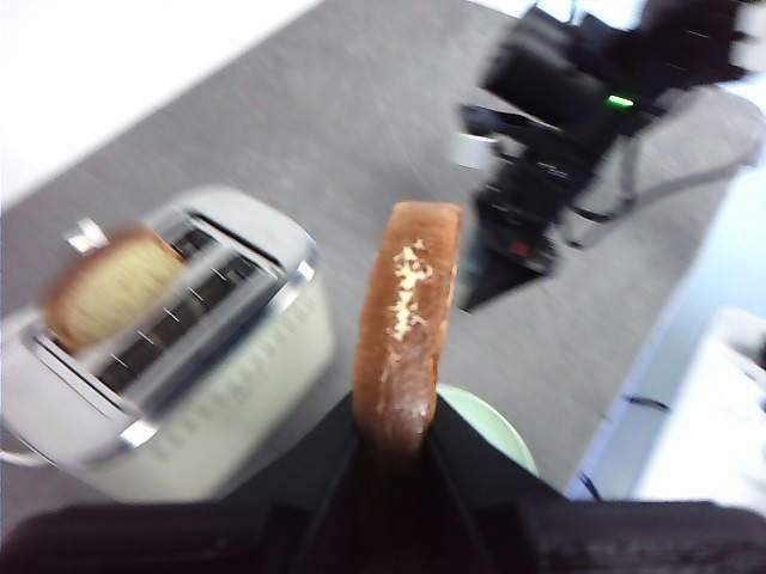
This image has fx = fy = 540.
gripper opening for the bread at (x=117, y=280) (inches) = 2.3
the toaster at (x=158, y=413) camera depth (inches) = 15.0
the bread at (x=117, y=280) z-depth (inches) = 16.2
